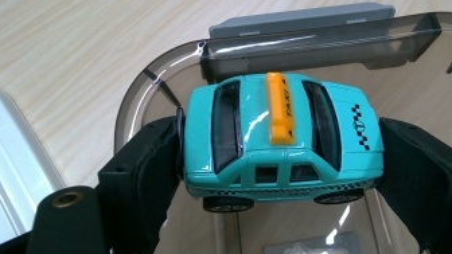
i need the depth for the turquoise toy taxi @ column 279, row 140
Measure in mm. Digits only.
77
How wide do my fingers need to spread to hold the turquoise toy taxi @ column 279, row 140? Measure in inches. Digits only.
1.5
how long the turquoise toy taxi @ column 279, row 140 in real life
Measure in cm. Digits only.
5.9
